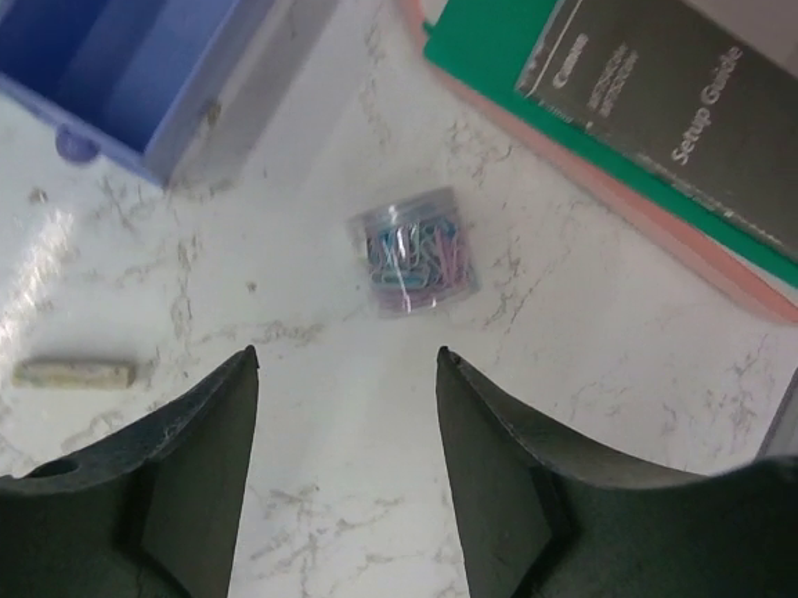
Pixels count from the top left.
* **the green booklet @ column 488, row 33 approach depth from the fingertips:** 0.202 meters
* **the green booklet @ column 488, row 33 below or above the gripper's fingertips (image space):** above
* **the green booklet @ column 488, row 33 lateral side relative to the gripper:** right
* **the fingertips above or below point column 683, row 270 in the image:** below
